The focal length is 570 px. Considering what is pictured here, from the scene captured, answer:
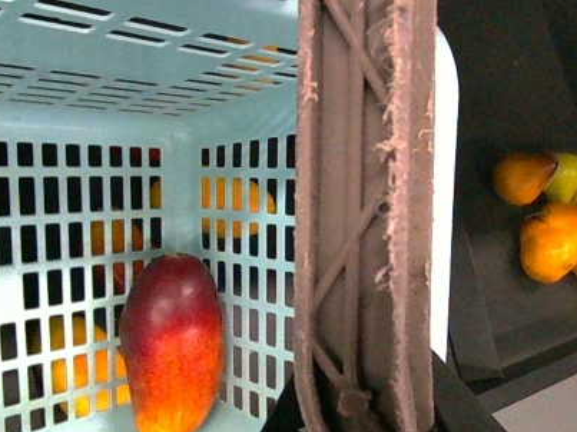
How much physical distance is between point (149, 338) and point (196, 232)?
3.08 inches

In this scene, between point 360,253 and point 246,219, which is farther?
point 246,219

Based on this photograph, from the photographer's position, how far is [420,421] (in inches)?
2.67

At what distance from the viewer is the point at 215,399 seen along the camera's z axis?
34.5cm

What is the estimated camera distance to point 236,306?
34.7cm

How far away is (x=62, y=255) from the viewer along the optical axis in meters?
0.332

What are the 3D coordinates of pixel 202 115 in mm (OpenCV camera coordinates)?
(-50, -59, 341)

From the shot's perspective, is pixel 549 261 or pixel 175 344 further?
pixel 549 261

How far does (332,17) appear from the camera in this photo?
74mm

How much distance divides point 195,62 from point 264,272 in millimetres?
131

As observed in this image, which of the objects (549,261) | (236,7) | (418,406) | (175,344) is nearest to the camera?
(418,406)

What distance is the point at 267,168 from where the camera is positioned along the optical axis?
31.9 cm

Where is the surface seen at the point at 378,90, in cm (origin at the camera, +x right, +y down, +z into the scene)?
(1.1, -1.5, 7.0)

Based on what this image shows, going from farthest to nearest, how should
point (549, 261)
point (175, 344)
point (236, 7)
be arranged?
point (549, 261)
point (175, 344)
point (236, 7)

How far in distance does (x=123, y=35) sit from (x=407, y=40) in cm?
16.1

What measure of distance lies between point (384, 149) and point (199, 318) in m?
0.277

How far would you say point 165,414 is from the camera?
12.73 inches

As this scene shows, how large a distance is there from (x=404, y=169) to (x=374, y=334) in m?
0.020

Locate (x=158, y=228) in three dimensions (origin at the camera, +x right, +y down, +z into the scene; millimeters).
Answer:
(-83, 8, 367)

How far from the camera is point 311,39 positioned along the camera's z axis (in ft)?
0.240

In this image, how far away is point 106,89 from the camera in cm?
28.3

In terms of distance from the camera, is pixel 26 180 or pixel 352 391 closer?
pixel 352 391

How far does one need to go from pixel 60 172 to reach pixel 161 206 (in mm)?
64
